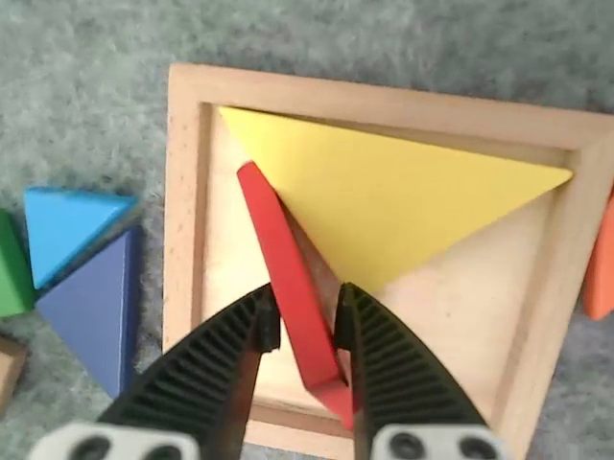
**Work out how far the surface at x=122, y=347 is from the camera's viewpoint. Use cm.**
15 centimetres or so.

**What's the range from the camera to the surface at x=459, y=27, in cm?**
12 centimetres or so.

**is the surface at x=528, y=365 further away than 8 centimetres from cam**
Yes

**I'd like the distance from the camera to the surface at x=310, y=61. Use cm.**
Depth: 12 centimetres.

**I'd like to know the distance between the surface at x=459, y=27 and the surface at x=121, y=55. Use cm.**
My estimate is 10 centimetres.

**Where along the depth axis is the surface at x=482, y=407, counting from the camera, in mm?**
The surface at x=482, y=407 sits about 143 millimetres away.

